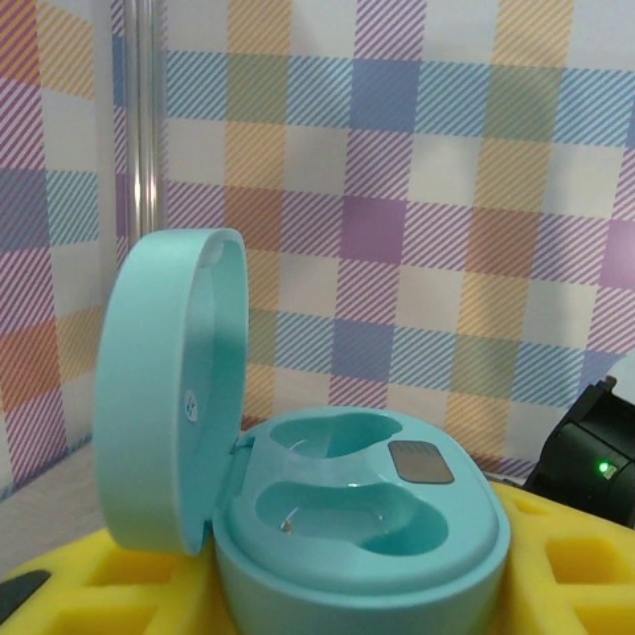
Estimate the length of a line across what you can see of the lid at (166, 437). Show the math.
Actual size ~ 4.3 cm
Opposite edges: (159, 551), (180, 230)
Size in the image = sqrt((180 - 159)**2 + (551 - 230)**2) = 322 px
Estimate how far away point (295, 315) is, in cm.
77.6
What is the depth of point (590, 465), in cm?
27.3
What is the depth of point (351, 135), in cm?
70.2
